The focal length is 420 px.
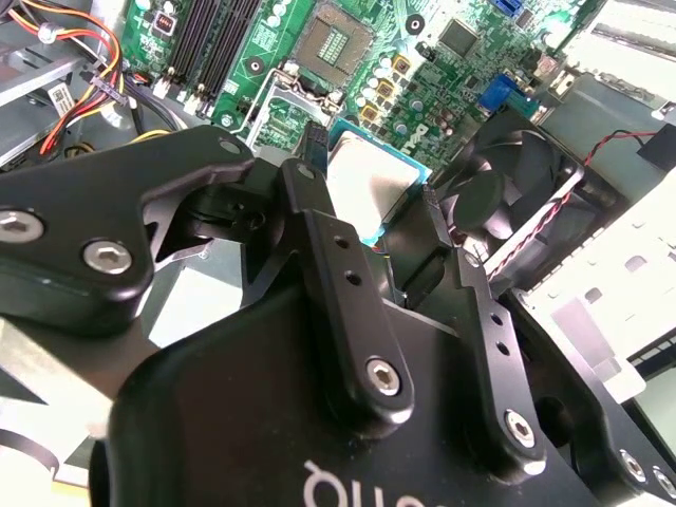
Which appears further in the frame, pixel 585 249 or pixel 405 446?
pixel 585 249

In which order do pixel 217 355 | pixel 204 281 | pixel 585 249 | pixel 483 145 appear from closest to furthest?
pixel 217 355 → pixel 585 249 → pixel 204 281 → pixel 483 145

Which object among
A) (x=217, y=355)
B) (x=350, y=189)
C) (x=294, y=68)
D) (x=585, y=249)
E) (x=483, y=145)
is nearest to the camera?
(x=217, y=355)

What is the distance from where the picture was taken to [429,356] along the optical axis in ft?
0.29

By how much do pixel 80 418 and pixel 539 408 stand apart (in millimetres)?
105

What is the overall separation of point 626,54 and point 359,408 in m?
0.25

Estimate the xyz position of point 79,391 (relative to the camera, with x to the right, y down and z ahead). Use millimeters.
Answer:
(-38, 21, 61)

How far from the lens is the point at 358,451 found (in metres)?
0.06

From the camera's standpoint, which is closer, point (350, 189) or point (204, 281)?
point (350, 189)

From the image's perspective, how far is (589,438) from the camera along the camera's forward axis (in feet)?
0.31

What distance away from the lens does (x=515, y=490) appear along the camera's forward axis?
2.79 inches

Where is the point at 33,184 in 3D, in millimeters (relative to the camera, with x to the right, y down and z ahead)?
(-50, -11, 68)

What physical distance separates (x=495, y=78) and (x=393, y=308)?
0.25m

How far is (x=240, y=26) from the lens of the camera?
255mm

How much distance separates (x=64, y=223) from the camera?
0.215ft

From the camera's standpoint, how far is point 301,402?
65 mm

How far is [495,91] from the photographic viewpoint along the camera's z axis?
10.99 inches

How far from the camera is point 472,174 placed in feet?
0.87

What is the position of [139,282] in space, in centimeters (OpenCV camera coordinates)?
(-3.1, 0.5, 6.5)

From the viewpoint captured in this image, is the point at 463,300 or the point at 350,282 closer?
the point at 350,282

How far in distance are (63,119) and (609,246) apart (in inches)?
11.74

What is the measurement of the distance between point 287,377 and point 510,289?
0.09m

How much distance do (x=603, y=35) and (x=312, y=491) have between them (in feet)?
0.95
